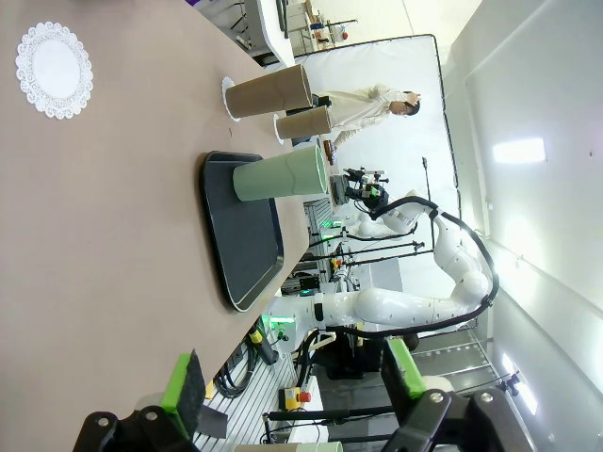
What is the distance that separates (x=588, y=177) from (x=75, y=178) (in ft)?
10.147

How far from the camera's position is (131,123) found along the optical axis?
0.335 meters

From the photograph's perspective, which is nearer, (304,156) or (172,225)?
(172,225)

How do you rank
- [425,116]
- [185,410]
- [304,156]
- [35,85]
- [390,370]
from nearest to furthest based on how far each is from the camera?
[185,410] < [390,370] < [35,85] < [304,156] < [425,116]

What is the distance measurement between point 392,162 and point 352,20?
1.998 meters

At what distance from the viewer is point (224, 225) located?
1.780ft

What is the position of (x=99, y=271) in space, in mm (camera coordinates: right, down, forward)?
(-173, 34, 264)

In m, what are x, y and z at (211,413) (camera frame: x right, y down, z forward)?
(-0.176, 0.374, 0.622)

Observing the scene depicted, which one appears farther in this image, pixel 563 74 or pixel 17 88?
pixel 563 74

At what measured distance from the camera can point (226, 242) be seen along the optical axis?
1.779 feet

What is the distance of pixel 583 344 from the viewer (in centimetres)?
209.7

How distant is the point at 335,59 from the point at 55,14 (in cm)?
353.2

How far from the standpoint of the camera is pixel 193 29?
1.712ft

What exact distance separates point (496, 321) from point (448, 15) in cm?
400.1

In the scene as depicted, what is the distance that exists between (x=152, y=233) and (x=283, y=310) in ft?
2.459

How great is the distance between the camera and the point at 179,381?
0.103m

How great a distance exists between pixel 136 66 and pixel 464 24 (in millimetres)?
4698

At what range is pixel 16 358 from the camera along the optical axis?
0.523 feet

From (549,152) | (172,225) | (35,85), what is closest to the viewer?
(35,85)

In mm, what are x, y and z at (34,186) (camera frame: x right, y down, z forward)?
(-196, -34, 201)

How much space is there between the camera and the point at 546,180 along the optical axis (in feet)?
8.477

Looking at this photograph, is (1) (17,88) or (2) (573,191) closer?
(1) (17,88)

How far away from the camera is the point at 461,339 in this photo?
370.0cm
